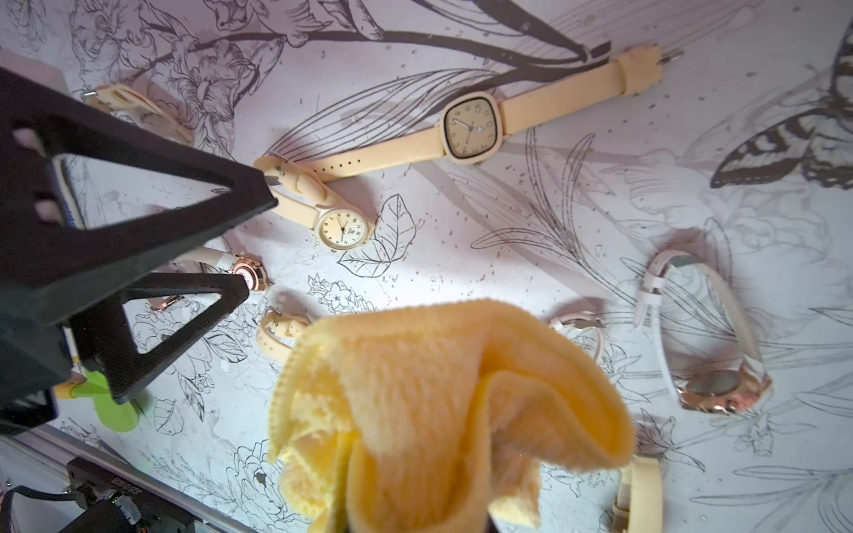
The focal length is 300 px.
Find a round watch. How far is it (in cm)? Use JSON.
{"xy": [336, 220], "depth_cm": 19.8}
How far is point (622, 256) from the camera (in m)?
0.166
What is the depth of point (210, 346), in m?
0.277
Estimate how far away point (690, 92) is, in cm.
14.3
